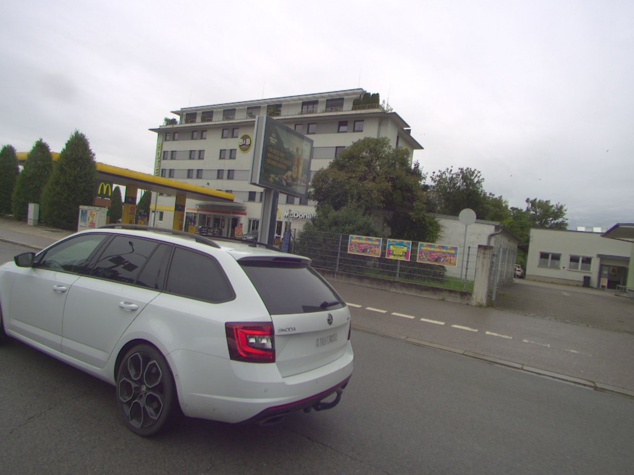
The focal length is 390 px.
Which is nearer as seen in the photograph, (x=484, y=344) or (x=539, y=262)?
(x=484, y=344)

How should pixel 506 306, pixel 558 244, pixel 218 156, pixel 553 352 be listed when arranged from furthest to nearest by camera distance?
pixel 218 156 > pixel 558 244 > pixel 506 306 > pixel 553 352

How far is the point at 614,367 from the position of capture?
7.06 meters

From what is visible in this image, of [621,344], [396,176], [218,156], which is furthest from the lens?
[218,156]

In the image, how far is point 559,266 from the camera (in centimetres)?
4013

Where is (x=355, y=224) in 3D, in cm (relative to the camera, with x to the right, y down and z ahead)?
(140, -46, 1435)

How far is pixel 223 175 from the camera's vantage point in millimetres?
56974

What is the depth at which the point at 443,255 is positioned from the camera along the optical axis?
12.0 meters

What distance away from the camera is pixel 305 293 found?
2.48m

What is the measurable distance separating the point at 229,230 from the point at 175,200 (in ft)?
38.7

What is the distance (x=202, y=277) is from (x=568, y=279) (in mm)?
45051

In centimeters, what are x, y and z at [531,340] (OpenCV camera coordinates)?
(449, 208, 829)

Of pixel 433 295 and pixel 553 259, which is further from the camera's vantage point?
pixel 553 259

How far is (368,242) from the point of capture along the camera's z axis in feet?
43.5

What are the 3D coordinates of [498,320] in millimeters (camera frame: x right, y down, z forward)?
(4561, 2014, 9903)

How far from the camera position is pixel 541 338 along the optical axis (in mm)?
8565

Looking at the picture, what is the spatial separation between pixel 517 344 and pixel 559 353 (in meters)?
0.72

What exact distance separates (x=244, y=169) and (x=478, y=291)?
44069mm

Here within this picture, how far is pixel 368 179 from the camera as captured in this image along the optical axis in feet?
60.8

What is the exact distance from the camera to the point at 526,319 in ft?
33.8

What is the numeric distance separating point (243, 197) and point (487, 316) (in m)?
44.3

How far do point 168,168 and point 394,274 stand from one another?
53.3 meters

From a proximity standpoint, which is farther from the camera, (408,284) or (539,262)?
(539,262)
